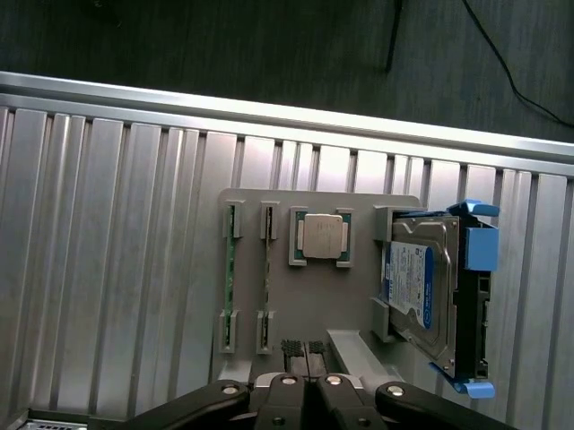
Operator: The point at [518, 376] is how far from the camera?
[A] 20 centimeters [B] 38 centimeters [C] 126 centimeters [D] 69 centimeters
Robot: B
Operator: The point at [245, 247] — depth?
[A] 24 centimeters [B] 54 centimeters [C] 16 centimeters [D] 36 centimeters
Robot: D
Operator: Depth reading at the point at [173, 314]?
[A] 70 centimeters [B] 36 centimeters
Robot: B
